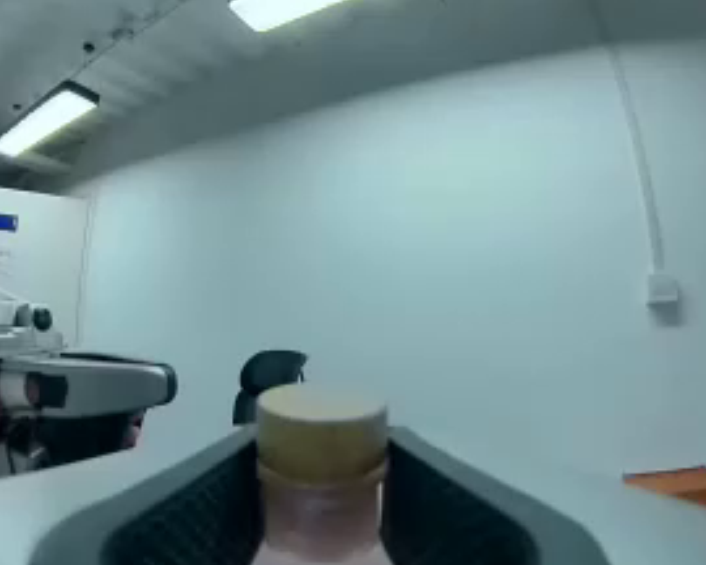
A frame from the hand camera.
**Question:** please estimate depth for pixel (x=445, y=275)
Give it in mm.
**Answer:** About 1365 millimetres from the camera.

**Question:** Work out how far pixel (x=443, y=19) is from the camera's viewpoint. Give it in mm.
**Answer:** That's 1442 millimetres.

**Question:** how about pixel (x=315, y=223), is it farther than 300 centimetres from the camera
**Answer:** no

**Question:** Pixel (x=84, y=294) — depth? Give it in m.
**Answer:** 2.357 metres from the camera.

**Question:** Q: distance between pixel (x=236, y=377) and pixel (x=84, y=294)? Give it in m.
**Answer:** I'd say 1.480 metres.

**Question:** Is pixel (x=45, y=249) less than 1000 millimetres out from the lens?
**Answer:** no

